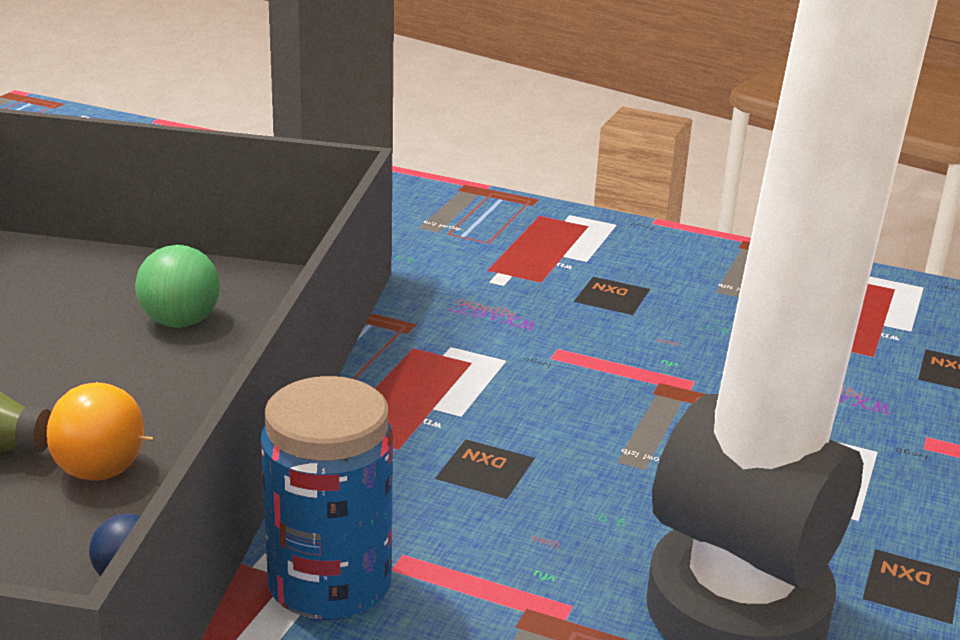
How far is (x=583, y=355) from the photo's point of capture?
42.66 inches

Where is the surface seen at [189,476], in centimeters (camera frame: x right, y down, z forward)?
(-15.7, 8.5, 72.4)

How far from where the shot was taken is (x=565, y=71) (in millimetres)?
3769

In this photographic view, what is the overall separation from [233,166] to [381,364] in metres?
0.242

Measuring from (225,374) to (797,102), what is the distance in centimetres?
53.0

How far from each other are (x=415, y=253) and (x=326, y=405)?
488mm

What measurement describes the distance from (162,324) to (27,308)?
0.124 meters

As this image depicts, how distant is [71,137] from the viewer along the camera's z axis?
1.178 m

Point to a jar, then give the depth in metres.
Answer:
(328,497), 0.746 metres

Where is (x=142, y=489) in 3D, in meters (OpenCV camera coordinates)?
(-0.227, 0.114, 0.897)

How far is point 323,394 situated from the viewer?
30.39 inches

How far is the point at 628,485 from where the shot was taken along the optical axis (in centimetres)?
92.8

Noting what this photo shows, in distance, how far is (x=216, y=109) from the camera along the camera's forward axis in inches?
135.51

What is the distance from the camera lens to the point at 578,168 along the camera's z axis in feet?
10.460

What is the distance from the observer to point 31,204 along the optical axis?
121.8cm

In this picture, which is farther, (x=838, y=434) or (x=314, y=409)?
(x=838, y=434)

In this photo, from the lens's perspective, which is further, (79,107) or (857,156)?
(79,107)

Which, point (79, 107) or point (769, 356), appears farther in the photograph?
point (79, 107)
